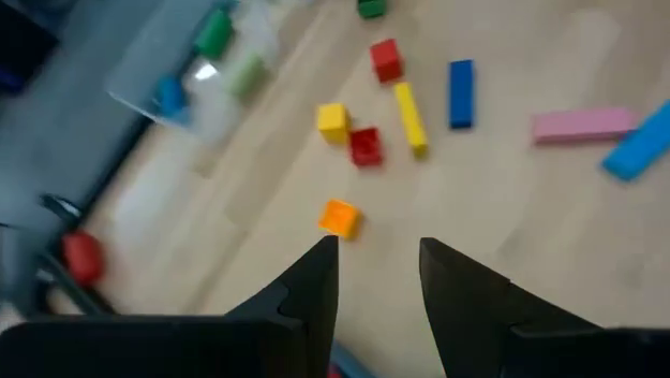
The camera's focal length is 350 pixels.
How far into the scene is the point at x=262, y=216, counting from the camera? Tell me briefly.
Depth: 39.2 cm.
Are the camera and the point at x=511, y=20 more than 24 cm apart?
Yep
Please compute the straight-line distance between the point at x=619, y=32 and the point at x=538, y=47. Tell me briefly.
7.0 cm
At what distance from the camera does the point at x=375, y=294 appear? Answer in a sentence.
The point at x=375, y=294 sits about 32.7 cm away.
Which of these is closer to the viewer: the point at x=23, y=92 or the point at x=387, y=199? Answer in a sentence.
The closer one is the point at x=387, y=199.
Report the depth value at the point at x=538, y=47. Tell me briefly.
35.3 cm.
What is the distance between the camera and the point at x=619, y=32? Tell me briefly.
Roughly 33.2 cm.
